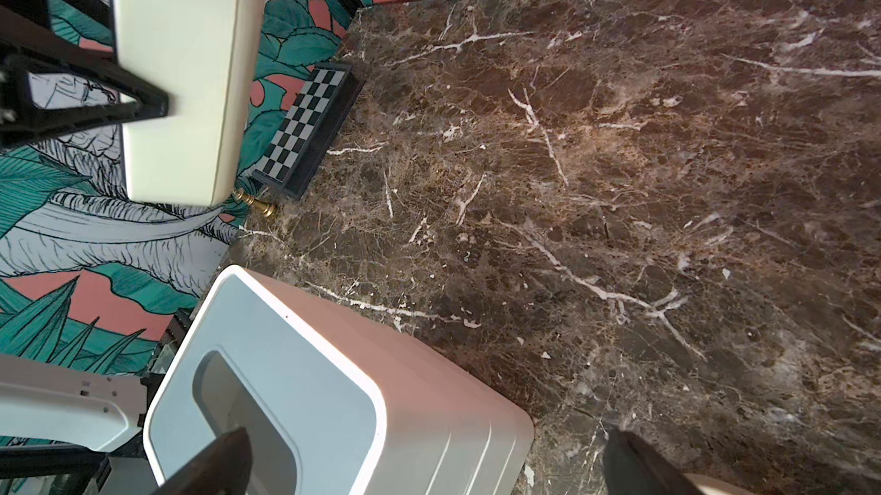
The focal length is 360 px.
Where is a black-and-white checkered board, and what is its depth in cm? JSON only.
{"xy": [289, 140], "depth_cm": 67.4}
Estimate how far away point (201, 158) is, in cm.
22.8
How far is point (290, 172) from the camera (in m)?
0.638
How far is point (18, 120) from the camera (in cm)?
16.8
